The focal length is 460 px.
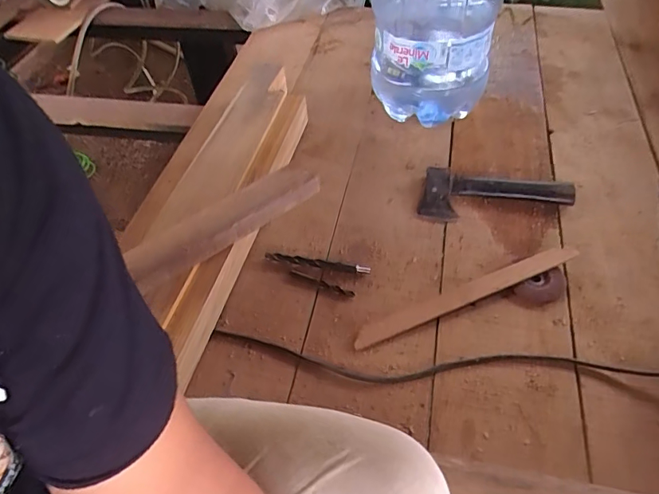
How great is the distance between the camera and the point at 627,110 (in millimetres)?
942

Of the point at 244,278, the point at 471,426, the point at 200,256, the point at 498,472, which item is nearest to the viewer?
the point at 498,472

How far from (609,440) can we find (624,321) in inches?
7.37

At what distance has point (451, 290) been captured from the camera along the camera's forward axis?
71.8 centimetres

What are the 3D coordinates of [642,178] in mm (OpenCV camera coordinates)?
(603, -133, 884)

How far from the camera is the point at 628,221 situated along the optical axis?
2.596 feet

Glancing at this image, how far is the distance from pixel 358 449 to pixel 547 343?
43.7 cm

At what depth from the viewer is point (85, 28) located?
1.504 m

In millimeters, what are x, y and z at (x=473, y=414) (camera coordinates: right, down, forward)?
(191, 222, 608)

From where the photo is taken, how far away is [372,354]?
26.29 inches

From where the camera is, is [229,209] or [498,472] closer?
[498,472]

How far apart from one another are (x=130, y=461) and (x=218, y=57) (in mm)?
1486

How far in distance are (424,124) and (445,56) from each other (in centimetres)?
18.5

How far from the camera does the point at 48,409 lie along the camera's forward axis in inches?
8.20

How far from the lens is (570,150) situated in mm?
927

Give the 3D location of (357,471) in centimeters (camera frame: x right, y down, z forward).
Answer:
(2.0, 15.8, 32.4)

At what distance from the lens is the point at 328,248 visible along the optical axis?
785mm

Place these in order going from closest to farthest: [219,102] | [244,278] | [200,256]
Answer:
[200,256] < [244,278] < [219,102]

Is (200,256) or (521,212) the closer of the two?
(200,256)

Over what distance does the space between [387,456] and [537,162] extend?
0.741 metres

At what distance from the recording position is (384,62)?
0.932 meters

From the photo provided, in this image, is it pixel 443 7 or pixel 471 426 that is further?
pixel 443 7

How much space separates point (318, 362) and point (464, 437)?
0.720 ft
